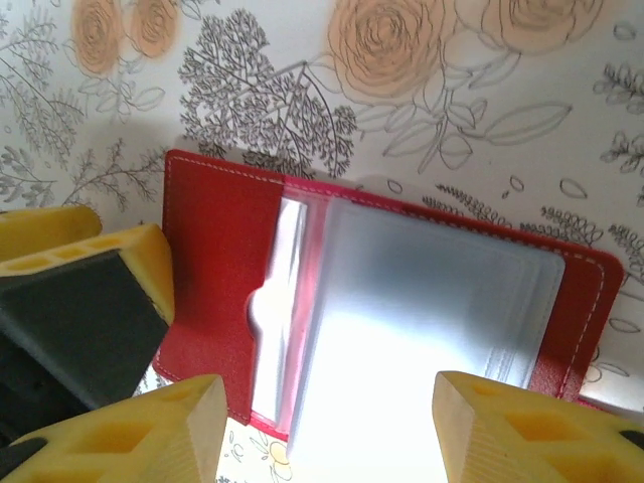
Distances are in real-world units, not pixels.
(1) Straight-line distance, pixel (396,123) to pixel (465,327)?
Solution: 6.5 cm
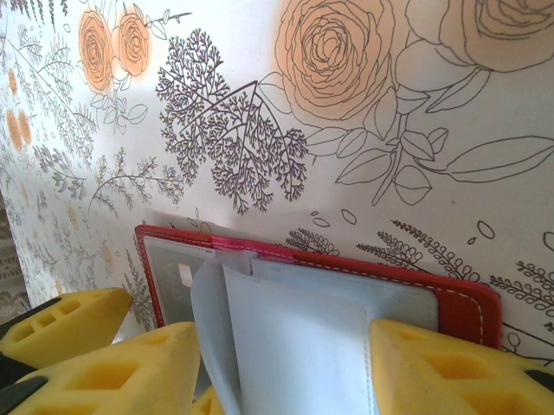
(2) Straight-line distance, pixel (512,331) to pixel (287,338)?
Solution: 6.6 cm
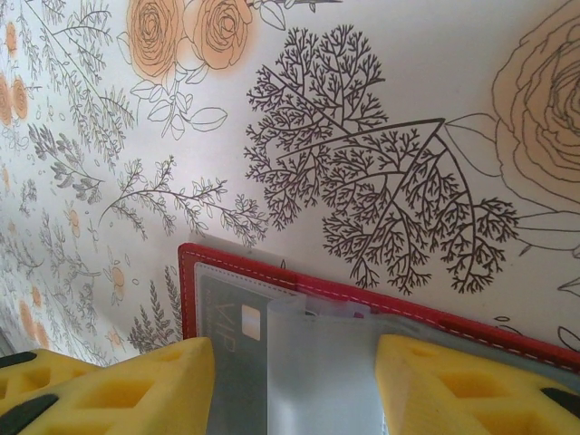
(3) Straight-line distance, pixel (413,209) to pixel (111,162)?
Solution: 15.5 cm
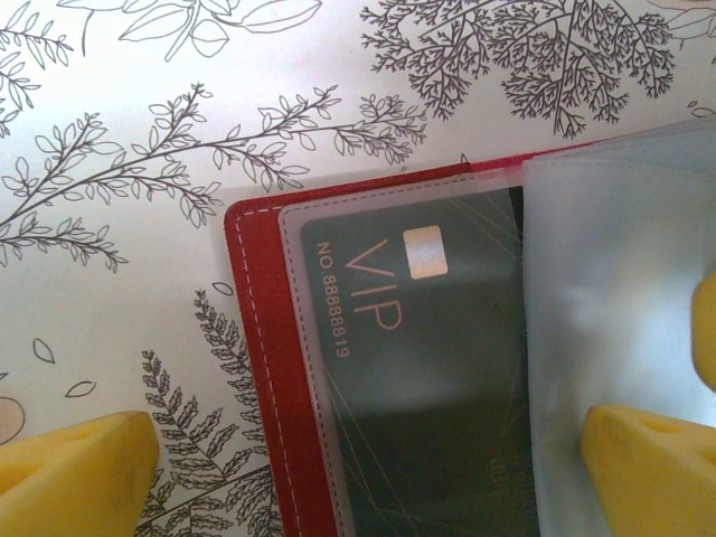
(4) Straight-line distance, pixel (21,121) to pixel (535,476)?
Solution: 14.5 cm
